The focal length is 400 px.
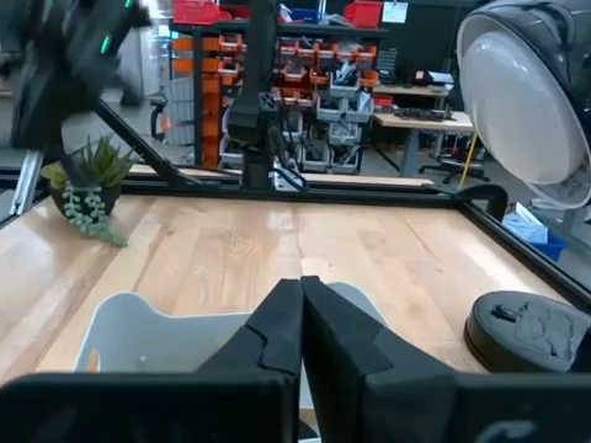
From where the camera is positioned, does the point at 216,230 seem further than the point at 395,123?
No

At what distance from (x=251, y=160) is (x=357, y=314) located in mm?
634

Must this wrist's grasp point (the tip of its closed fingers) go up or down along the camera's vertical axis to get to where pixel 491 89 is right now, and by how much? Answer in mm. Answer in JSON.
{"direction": "up", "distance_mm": 94}

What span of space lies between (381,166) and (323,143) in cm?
118.9

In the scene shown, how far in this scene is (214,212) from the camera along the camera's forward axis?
25.36 inches

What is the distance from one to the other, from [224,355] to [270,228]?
544 millimetres

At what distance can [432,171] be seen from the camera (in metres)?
3.62

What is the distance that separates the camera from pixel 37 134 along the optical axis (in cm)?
35.3

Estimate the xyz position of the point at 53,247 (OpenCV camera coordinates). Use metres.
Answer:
(-0.314, 0.034, 0.487)

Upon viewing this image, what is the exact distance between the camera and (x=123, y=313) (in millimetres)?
275

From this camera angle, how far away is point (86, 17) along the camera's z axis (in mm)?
349

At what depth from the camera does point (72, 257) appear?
469 millimetres

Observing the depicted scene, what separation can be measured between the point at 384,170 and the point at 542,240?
4.012 ft

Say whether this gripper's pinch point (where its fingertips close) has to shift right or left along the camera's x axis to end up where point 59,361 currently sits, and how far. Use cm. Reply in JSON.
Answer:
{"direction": "left", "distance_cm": 19.8}

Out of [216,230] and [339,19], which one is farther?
[339,19]

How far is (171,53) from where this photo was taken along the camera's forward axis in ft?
8.62

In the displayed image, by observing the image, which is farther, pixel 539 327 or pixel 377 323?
pixel 539 327

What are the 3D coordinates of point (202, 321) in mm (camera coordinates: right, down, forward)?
(-72, 78, 302)

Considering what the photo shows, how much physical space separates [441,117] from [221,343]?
8.208ft

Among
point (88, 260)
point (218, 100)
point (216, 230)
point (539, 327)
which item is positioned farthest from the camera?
point (218, 100)

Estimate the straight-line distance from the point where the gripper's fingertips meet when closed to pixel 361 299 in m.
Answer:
0.20

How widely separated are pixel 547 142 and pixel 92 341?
0.29 m

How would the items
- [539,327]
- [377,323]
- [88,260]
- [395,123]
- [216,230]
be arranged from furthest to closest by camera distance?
[395,123] → [216,230] → [88,260] → [539,327] → [377,323]

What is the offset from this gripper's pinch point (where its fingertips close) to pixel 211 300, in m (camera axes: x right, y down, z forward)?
(-0.091, 0.065, 0.307)

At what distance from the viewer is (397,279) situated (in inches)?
19.60

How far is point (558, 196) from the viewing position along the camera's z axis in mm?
248

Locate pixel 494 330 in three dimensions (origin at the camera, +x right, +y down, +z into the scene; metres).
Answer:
(0.177, 0.098, 0.372)
